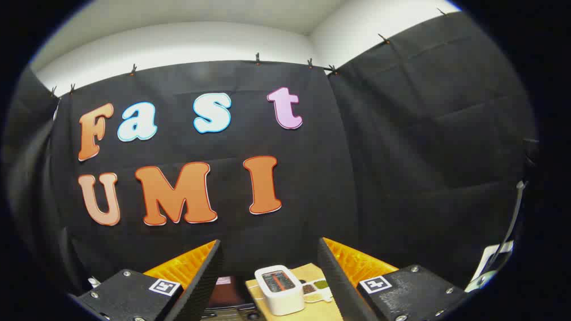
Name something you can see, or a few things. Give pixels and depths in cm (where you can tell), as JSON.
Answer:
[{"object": "white boxy appliance", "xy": [281, 289], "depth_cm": 42.3}, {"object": "white divided tray", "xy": [317, 289], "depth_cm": 53.6}, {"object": "toaster oven", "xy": [232, 311]}]

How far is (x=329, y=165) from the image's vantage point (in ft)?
3.202

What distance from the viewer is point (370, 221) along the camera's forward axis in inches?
35.90

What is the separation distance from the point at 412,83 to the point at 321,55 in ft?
4.609

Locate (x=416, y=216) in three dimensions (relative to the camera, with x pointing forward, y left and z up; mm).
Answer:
(696, -644, -298)

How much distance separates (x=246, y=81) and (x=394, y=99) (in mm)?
799

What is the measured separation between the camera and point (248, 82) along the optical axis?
917 millimetres

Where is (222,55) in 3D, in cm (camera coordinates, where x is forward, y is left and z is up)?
(136.6, 54.4, 111.9)

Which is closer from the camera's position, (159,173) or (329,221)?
(159,173)

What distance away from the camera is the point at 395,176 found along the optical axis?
0.819m

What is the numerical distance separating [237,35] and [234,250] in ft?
7.072

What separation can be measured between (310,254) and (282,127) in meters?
0.767

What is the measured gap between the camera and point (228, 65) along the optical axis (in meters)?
0.896

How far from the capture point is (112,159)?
584 millimetres

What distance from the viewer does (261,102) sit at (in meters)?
0.916

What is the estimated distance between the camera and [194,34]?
129.5 centimetres

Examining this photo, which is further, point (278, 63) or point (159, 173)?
point (278, 63)

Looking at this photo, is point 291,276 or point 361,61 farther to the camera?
point 361,61
